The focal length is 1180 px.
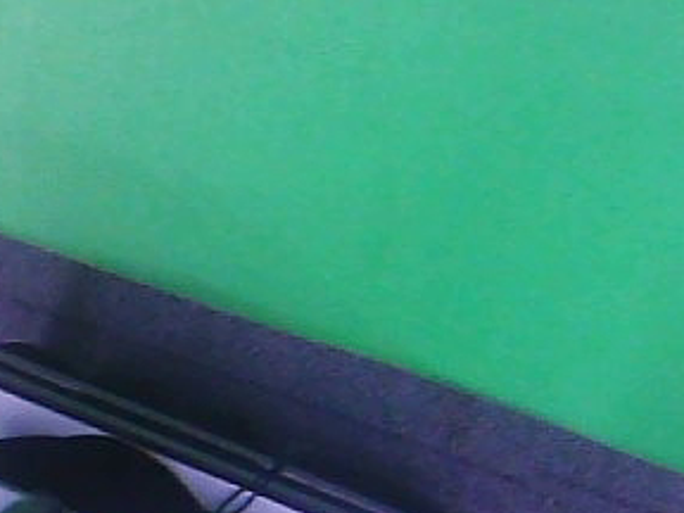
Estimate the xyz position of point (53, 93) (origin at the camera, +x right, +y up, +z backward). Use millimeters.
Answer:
(-82, 47, -346)

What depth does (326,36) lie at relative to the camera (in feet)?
1.08

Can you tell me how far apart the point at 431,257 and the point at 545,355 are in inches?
1.57

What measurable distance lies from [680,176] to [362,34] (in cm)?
9.5

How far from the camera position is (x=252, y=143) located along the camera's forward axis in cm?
33.2

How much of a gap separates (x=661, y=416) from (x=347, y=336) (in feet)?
0.28

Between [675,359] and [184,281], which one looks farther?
[184,281]

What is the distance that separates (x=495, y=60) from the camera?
0.32 meters

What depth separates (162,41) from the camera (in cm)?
34.0

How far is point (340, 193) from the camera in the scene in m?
0.33

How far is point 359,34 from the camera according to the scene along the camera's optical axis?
0.33 meters

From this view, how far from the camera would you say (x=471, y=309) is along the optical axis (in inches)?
12.39

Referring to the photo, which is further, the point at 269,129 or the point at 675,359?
the point at 269,129

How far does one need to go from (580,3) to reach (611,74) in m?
0.02

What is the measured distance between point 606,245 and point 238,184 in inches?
4.03

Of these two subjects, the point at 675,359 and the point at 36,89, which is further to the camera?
the point at 36,89

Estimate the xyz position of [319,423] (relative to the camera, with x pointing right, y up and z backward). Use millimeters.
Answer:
(-17, -127, -902)

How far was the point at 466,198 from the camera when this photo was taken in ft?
1.04

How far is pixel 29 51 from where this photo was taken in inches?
13.71

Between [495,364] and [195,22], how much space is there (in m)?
0.13

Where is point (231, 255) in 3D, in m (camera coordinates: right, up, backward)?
(-0.030, 0.000, -0.330)
